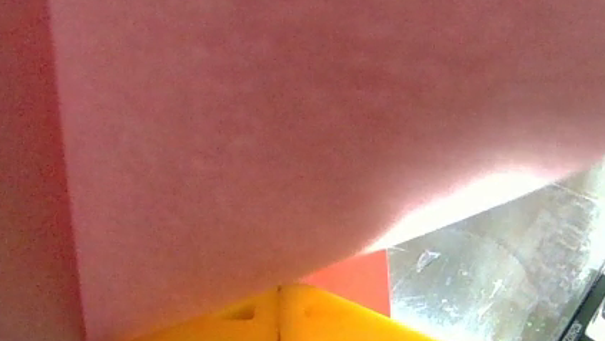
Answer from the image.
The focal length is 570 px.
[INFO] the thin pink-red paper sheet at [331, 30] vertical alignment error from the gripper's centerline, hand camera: Up: 2.0 in.
